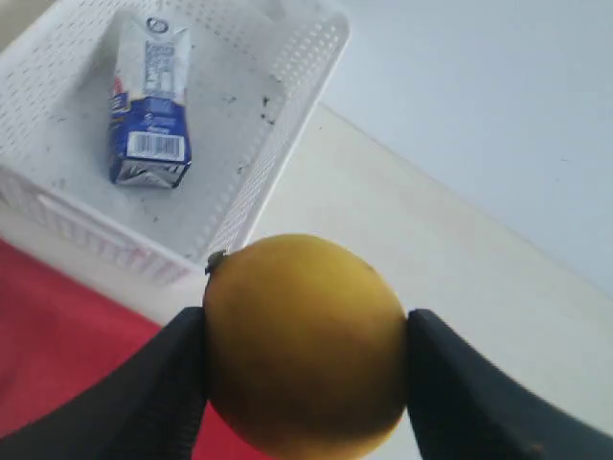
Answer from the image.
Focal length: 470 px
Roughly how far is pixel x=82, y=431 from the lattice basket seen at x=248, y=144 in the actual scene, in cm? 31.1 centimeters.
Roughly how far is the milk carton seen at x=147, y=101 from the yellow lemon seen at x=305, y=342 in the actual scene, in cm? 23.6 centimeters.
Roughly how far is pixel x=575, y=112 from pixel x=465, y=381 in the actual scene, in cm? 30.7 centimeters.
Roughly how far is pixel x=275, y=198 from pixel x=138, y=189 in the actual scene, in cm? 10.1 centimeters.
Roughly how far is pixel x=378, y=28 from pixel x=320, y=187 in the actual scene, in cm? 12.8 centimeters.
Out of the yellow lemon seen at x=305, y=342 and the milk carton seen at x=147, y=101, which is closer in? The yellow lemon.
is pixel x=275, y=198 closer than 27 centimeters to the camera No.
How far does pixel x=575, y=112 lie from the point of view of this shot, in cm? 32.7 centimeters.
